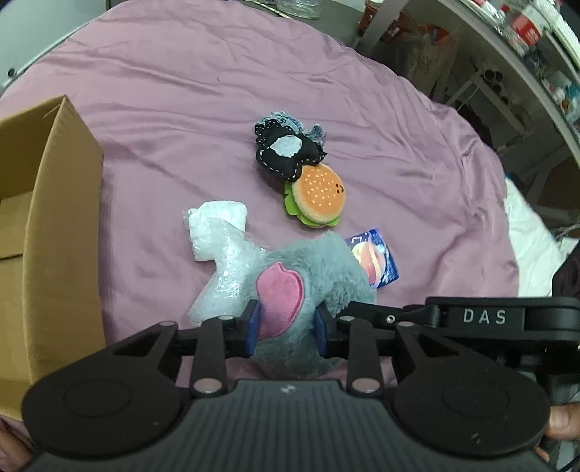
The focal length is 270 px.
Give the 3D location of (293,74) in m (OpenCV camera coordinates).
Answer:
(0.008, -0.234, 0.327)

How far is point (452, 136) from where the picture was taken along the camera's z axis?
0.39 meters

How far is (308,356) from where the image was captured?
0.13 metres

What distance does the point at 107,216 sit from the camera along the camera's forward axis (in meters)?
0.19

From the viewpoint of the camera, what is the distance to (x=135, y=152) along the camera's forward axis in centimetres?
21.5

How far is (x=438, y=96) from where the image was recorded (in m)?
0.67

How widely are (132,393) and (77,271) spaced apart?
0.412 feet

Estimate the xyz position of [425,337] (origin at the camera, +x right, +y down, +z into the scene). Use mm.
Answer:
(48, 33, 81)

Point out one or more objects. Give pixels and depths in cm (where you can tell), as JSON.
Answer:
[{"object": "open cardboard box", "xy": [51, 225]}, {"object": "burger plush", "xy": [319, 200], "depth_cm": 21.7}, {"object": "grey plush toy", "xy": [319, 269], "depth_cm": 14.2}, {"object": "black patch plush", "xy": [286, 153], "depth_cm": 21.9}, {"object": "purple bedspread", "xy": [181, 109], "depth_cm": 24.9}, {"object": "white cloth", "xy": [533, 247]}]

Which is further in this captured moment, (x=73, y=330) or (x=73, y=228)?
(x=73, y=228)

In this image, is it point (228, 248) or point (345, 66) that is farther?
point (345, 66)

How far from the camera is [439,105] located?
422 millimetres

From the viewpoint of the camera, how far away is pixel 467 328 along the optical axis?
3.64 inches

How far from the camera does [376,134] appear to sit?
318 millimetres

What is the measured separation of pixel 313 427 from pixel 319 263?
102 mm

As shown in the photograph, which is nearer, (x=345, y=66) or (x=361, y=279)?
(x=361, y=279)

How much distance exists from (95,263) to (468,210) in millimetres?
458

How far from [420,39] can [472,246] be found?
678 millimetres
